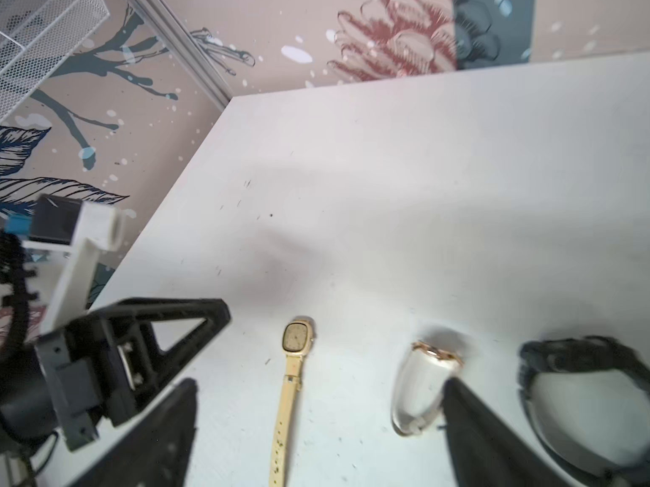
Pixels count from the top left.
Straight-line distance, gripper fingertips to the cream watch, in cm? Roughly is fine.
=> 22 cm.
